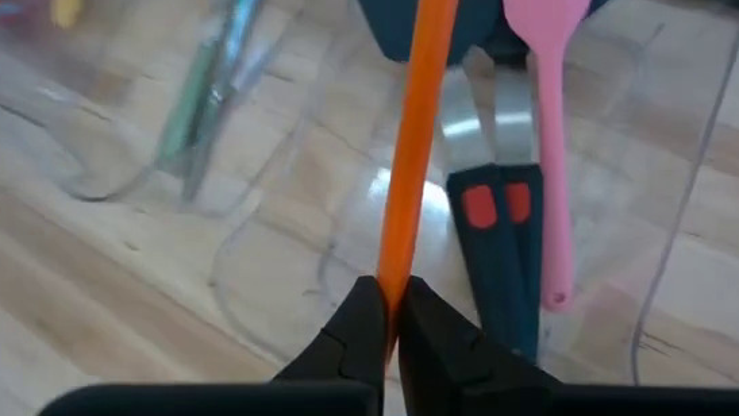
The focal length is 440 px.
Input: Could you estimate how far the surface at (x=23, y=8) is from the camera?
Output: Roughly 0.385 meters from the viewpoint.
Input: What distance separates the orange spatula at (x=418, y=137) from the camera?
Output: 0.088 meters from the camera.
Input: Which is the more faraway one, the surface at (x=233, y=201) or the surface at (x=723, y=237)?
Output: The more distant is the surface at (x=233, y=201).
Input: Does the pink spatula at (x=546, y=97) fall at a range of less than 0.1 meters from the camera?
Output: nope
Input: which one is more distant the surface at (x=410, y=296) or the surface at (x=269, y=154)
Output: The surface at (x=269, y=154), by depth.
